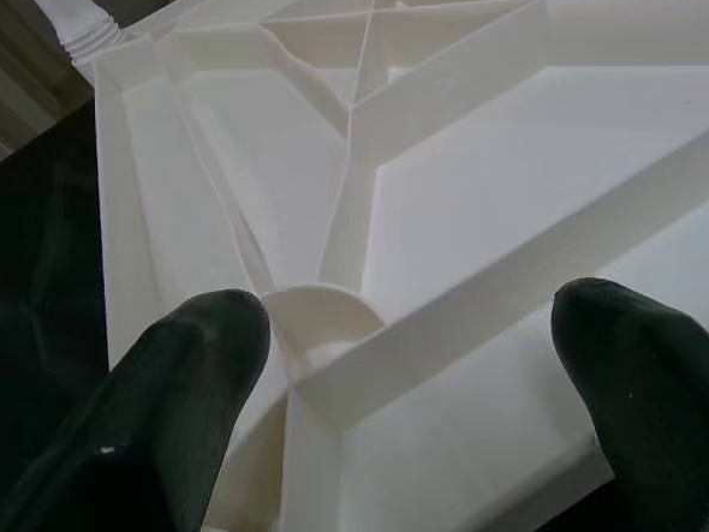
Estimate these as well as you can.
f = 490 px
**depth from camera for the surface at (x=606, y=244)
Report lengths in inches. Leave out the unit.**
4.9

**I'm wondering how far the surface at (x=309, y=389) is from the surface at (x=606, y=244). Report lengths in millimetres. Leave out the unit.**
85

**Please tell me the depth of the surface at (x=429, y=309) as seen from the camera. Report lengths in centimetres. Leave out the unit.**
12.2

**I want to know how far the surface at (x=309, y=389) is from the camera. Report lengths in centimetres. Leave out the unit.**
11.8

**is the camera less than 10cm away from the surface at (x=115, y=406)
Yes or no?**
yes

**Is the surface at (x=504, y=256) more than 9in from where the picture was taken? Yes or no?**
no

